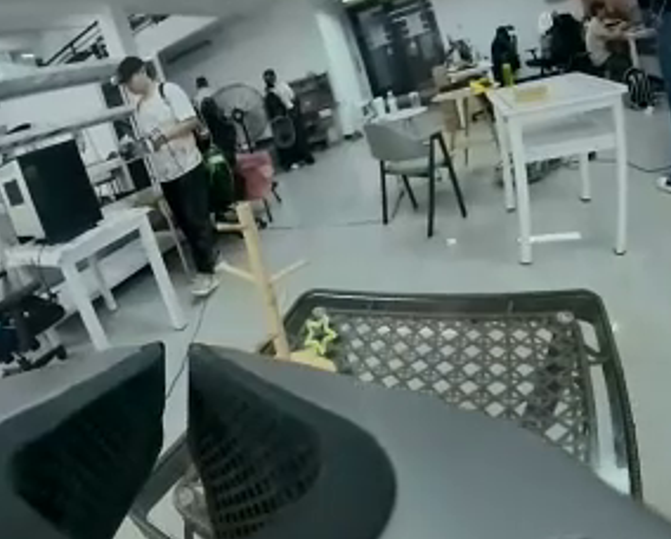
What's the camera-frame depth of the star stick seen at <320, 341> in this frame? 0.77 meters
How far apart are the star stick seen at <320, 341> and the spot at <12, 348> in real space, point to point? 1.47 meters
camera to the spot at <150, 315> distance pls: 2.12 meters
